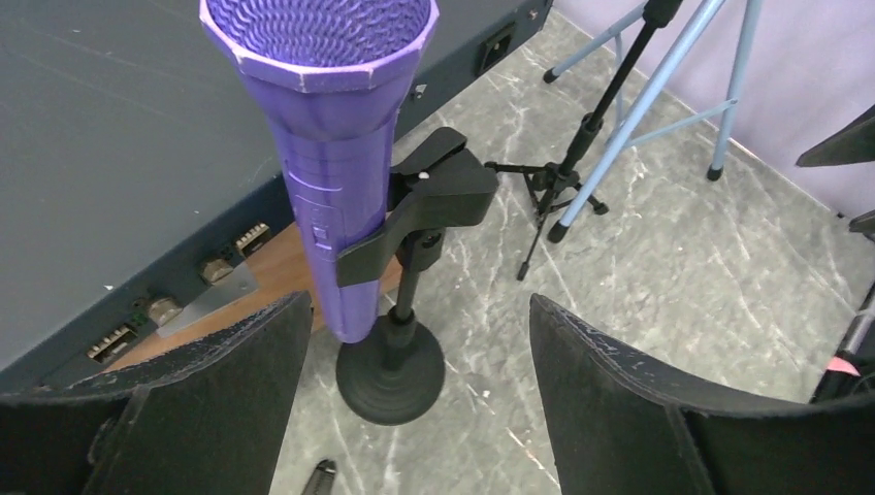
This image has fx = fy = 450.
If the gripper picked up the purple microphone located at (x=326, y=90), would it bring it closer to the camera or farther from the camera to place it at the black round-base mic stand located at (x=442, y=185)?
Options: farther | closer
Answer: farther
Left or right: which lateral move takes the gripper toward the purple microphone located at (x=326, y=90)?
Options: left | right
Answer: left
